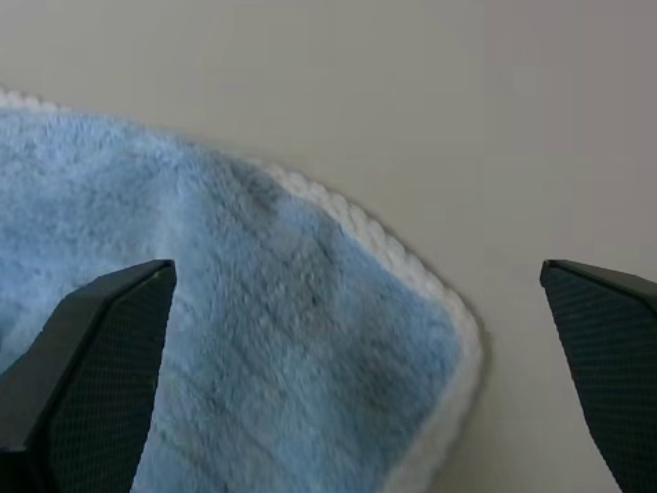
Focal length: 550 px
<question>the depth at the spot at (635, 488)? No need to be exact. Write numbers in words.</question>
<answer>three inches</answer>
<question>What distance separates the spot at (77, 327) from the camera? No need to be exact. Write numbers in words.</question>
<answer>three inches</answer>
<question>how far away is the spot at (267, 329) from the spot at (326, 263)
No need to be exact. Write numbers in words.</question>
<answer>one inch</answer>
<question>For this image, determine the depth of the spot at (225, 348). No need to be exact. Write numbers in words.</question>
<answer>five inches</answer>
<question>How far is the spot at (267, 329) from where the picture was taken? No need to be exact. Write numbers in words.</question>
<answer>five inches</answer>
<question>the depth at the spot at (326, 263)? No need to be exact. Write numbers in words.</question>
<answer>six inches</answer>
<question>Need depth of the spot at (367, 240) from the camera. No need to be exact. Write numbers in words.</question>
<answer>six inches</answer>
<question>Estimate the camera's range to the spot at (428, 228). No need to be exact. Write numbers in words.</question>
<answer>six inches</answer>
